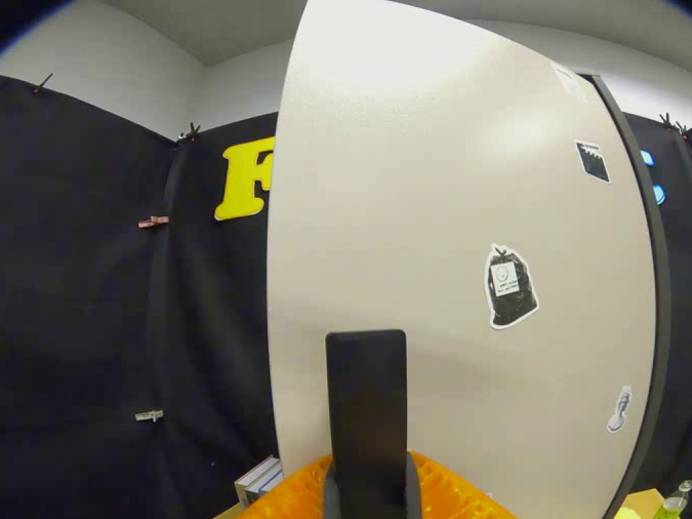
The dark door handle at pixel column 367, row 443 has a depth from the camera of 109 mm.
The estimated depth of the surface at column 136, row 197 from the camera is 861 mm.
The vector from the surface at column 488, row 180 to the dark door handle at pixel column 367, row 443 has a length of 161 mm.
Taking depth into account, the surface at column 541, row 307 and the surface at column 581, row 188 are 93 mm apart.
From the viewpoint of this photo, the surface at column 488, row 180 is 170 mm away.
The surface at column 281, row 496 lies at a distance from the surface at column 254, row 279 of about 767 mm.
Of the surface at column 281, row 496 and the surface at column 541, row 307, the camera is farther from the surface at column 541, row 307.
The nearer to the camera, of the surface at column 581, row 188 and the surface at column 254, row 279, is the surface at column 581, row 188.
